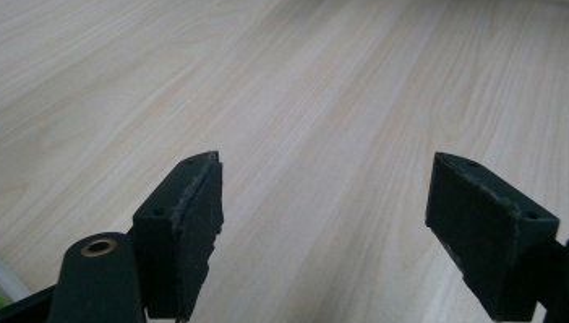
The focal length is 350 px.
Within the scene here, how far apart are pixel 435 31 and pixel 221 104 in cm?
16.5

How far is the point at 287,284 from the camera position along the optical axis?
0.144 metres

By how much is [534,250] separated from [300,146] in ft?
0.422

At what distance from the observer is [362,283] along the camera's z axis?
145 mm

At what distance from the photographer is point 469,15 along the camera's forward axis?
0.865ft

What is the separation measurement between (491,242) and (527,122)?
16.5cm

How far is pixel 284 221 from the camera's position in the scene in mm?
161

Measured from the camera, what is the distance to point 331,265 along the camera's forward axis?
0.490 feet

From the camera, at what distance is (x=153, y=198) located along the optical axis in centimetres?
7.5

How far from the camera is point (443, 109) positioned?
20.3 centimetres

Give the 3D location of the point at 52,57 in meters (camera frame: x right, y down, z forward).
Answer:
(-0.147, -0.066, 0.226)

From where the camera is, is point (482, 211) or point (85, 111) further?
point (85, 111)

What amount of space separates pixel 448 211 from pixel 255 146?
0.114 m

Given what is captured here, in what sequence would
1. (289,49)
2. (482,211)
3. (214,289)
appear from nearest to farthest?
1. (482,211)
2. (214,289)
3. (289,49)

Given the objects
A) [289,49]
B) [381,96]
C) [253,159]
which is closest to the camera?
[253,159]

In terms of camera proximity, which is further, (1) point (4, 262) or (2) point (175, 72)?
(2) point (175, 72)

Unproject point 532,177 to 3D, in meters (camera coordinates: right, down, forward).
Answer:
(0.128, 0.008, 0.176)

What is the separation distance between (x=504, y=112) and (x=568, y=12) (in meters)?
0.149

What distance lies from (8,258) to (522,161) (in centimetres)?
24.6

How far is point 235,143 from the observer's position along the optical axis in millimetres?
187

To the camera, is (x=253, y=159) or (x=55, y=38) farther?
(x=55, y=38)

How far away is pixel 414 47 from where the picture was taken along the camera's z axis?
0.238 m

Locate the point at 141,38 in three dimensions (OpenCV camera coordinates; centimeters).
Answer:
(-9.6, -8.3, 23.9)
